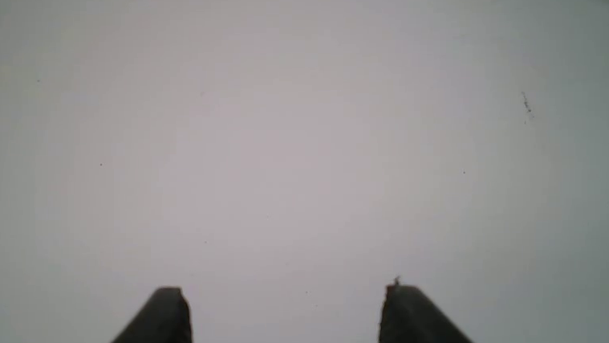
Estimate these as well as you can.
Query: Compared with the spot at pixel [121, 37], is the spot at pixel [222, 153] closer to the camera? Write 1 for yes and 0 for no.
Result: 1
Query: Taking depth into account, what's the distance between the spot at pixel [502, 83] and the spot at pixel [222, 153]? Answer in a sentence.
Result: The estimated distance from the spot at pixel [222, 153] to the spot at pixel [502, 83] is 14.4 centimetres.
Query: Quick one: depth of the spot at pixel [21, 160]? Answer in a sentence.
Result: The camera depth at the spot at pixel [21, 160] is 36.8 centimetres.
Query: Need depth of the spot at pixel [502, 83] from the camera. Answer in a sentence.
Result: The camera is separated from the spot at pixel [502, 83] by 36.6 centimetres.
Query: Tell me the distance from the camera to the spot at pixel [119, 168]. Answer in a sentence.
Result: In camera coordinates, the spot at pixel [119, 168] has a depth of 35.4 centimetres.
